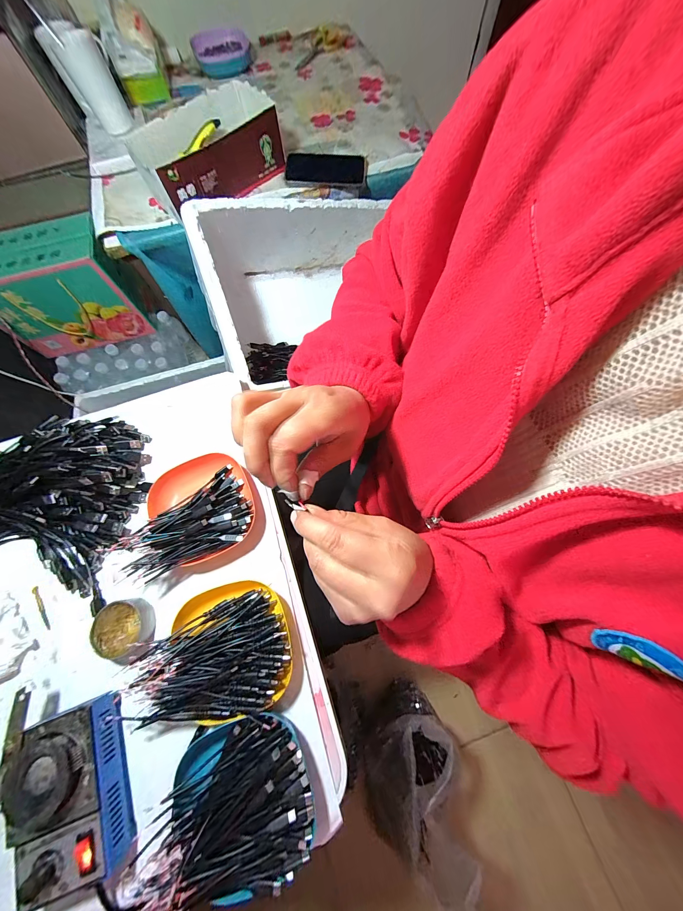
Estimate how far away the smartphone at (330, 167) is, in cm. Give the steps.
Edges: (285, 168), (366, 172)
Real size across the view ≈ 16.5 cm
Size in the image = sqrt((366 - 285)^2 + (172 - 168)^2) = 81 px
Focal length ≈ 290 px
Depth = focal length * real size / size in the image = 290 * 16.5 / 81 = 59.1 cm
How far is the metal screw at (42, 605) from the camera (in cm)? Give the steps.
Edges: (34, 587), (49, 630)
Real size across the view ≈ 6.3 cm
Size in the image = sqrt((49 - 34)^2 + (630 - 587)^2) = 46 px
Depth = focal length * real size / size in the image = 290 * 6.3 / 46 = 39.7 cm
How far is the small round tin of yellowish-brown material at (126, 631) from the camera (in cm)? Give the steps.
Edges: (90, 631), (155, 631)
Real size across the view ≈ 8.3 cm
Size in the image = 155 - 90 = 65 px
Depth = focal length * real size / size in the image = 290 * 8.3 / 65 = 37.0 cm
